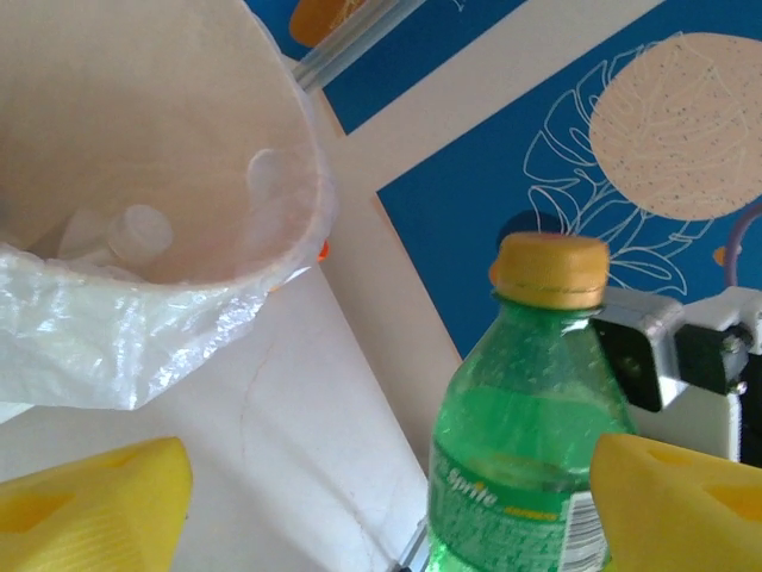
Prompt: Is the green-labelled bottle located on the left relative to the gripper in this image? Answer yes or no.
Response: No

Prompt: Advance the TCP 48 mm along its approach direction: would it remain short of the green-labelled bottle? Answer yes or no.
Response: No

